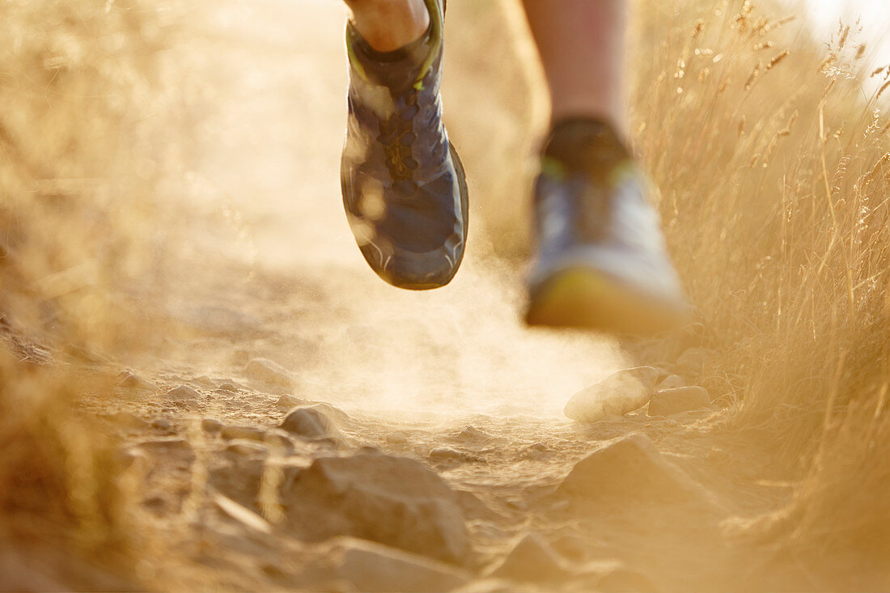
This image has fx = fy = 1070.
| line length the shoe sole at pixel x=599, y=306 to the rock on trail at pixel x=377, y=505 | 20.5 cm |
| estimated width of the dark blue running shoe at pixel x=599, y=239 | 9.7 cm |
